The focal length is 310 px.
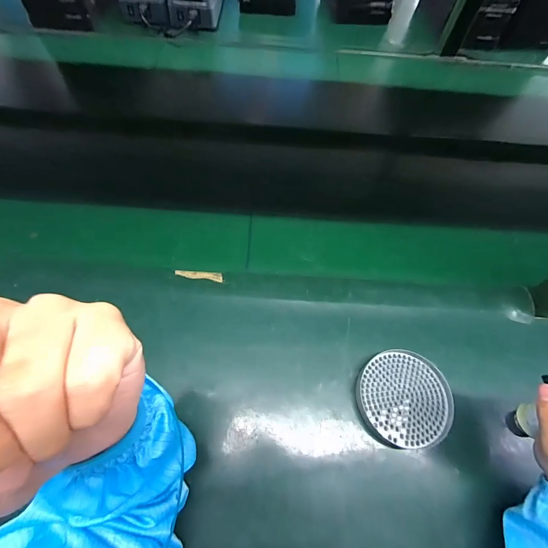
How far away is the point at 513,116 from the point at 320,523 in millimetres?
1174

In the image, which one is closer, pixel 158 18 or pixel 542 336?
pixel 542 336

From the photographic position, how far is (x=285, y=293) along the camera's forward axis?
1.498 ft

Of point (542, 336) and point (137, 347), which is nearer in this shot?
point (137, 347)

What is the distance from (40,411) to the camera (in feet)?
0.302

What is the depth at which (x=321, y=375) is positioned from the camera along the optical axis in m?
0.405

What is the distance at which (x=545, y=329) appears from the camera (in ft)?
1.514

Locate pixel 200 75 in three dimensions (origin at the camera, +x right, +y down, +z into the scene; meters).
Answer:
(-0.226, -0.607, 0.940)

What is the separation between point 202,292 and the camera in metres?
0.445

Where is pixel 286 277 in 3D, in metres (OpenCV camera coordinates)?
(0.019, 0.006, 0.469)

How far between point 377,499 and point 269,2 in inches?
42.41

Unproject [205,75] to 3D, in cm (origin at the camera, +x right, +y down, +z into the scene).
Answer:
(-21.1, -60.9, 94.4)

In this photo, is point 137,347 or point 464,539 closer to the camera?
point 137,347

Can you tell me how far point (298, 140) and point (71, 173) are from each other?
902 mm

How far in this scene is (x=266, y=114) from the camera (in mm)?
1086

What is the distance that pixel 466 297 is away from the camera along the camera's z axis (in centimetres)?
47.0

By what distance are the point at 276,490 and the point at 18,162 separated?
4.561 feet

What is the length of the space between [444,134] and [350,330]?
0.855 m

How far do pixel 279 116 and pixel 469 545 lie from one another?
3.807 ft

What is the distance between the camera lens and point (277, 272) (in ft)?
1.551

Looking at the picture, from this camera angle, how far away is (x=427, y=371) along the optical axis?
404 mm

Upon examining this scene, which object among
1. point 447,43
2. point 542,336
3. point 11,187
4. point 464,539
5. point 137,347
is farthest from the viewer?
point 11,187

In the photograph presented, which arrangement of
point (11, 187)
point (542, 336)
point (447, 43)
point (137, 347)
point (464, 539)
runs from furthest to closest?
point (11, 187)
point (447, 43)
point (542, 336)
point (464, 539)
point (137, 347)
